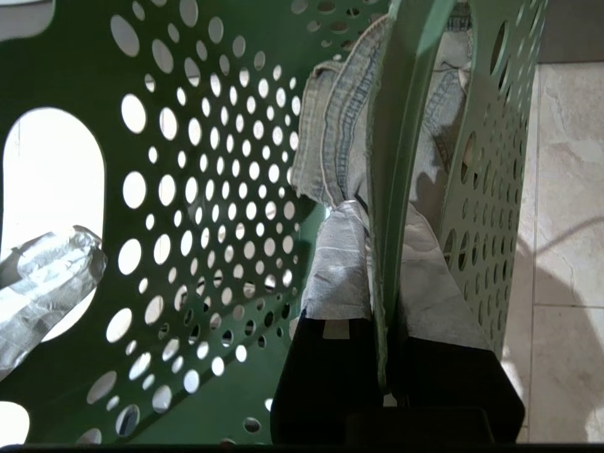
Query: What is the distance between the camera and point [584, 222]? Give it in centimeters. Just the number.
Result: 60.3
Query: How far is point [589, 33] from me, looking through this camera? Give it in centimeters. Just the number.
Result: 49.2
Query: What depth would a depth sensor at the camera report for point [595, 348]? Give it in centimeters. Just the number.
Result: 60.1
